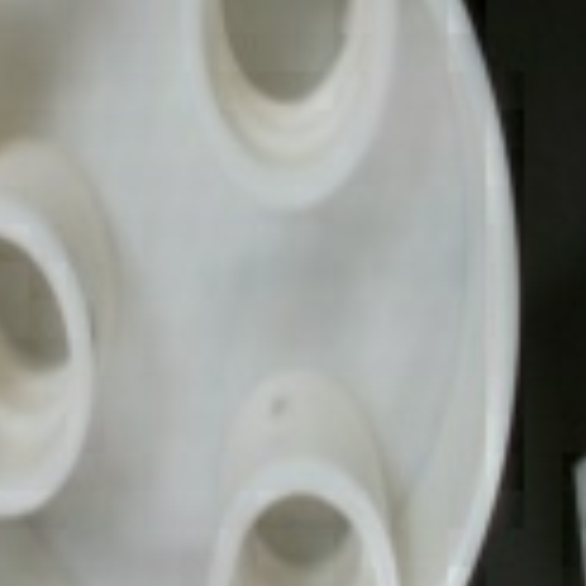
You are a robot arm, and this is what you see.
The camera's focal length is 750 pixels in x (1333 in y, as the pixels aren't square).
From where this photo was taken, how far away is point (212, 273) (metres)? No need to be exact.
0.14m
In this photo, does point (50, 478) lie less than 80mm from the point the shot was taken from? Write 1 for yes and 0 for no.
0
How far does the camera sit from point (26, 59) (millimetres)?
129mm
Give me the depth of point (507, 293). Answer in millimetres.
122mm
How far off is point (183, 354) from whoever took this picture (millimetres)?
142mm
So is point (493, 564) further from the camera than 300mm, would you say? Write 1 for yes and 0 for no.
0
